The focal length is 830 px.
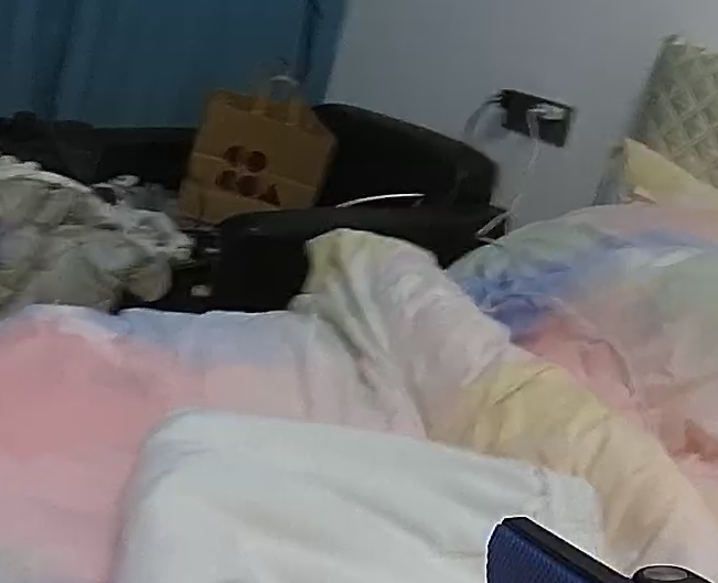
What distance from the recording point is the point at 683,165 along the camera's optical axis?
1.461 metres

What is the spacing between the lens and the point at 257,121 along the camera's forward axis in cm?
182.0

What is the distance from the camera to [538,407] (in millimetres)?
845

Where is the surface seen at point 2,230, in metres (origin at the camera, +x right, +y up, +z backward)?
(-0.577, 0.104, -1.270)

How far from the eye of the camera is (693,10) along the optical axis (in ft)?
4.825

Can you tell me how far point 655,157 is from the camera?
56.87 inches

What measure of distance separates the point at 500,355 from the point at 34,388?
502 mm

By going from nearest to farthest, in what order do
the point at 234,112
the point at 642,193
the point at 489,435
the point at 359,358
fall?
1. the point at 489,435
2. the point at 359,358
3. the point at 642,193
4. the point at 234,112

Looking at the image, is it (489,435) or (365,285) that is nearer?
(489,435)

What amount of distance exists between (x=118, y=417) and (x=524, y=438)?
1.290 ft

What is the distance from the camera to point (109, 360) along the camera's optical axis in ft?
2.707

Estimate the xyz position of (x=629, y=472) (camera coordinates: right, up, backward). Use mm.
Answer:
(268, -172, -772)

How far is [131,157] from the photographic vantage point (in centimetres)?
186.8

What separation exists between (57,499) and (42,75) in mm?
1359

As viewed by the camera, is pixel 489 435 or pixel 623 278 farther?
pixel 623 278

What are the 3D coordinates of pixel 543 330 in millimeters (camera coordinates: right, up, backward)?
(226, -45, -1002)

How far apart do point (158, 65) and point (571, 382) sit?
1413mm

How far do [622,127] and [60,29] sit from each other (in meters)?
1.231

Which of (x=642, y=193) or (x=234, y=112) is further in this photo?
(x=234, y=112)

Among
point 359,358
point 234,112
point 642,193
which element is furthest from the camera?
point 234,112

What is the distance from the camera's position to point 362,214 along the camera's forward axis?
1.637m

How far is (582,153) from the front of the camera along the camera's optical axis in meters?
1.684

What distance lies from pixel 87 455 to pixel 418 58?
1.528 m
